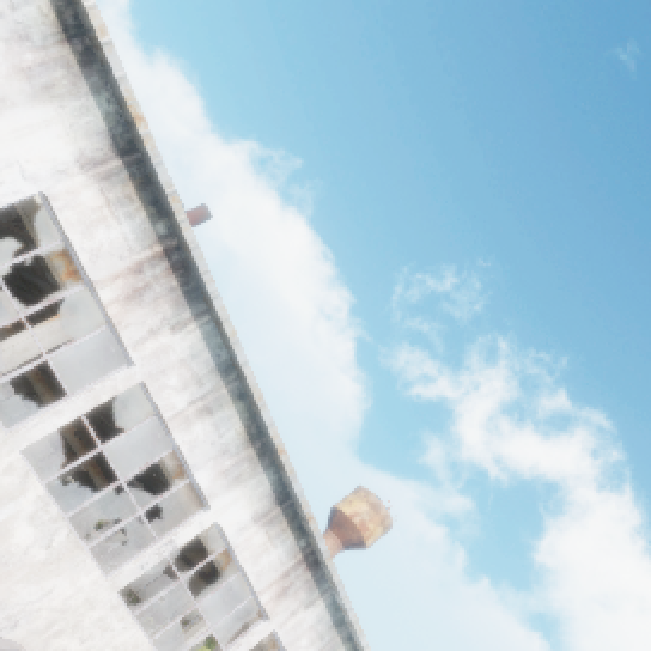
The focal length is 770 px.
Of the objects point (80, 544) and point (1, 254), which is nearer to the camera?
point (80, 544)

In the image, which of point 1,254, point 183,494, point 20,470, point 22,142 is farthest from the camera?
point 1,254

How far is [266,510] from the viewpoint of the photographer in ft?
63.7

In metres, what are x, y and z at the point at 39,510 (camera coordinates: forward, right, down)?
(16.19, -5.45, 3.78)

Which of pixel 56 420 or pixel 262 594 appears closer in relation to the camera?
pixel 56 420

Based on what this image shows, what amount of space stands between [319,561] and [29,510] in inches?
307

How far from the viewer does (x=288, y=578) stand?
20.3m

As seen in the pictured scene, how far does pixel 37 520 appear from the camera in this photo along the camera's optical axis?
638 inches

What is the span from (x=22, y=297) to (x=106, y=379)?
18.3 m

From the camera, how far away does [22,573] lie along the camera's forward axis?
16261 millimetres

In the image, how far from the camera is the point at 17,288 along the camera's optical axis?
32.9 metres

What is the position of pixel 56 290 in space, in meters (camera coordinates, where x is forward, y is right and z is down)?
(28.48, -8.74, -0.94)

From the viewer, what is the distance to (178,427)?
1752 cm

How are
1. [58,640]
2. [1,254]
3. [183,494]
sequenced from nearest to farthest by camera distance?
1. [58,640]
2. [183,494]
3. [1,254]

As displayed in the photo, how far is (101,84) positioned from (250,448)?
8.29m

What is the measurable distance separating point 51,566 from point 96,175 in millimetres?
7833

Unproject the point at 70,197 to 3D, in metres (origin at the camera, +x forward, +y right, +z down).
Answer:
(15.29, -4.39, -2.18)

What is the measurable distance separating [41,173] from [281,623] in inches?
495

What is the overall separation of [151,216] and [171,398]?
12.6 feet

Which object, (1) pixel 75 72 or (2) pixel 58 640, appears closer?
(1) pixel 75 72

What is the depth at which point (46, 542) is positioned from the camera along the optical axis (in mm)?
16405

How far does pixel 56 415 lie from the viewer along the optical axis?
16.0 metres

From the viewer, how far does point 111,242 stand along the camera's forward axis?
1587 cm
